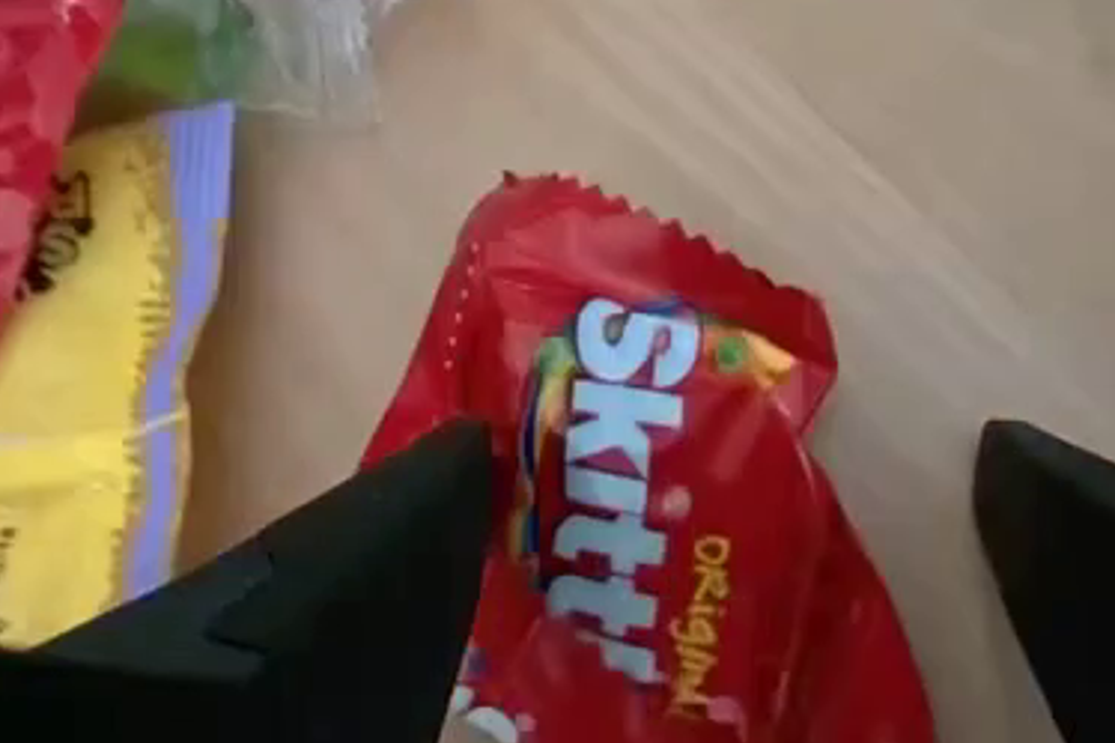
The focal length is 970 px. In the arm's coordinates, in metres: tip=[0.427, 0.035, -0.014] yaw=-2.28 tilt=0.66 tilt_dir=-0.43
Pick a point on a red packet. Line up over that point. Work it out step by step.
Red packet: at (663, 529)
Where the gripper would land: (741, 448)
Gap right in the image ≈ -0.005 m
Gap up in the image ≈ -0.010 m
Image right, in the arm's axes = (cos(yaw), sin(yaw)) = (cos(-2.28), sin(-2.28)) = (-0.651, -0.759)
Image up, in the arm's axes = (-sin(yaw), cos(yaw)) = (0.759, -0.651)
Move = gap right × image right + gap up × image up = -0.005 × (-0.651, -0.759) + (-0.010) × (0.759, -0.651) = (-0.004, 0.010) m
Goal = tip + move = (0.427, 0.035) + (-0.004, 0.010) = (0.423, 0.045) m
Distance to move = √((-0.004)² + 0.010²) = 0.011 m
Already lined up (within 0.02 m)? 0.011 < 0.02, so yes
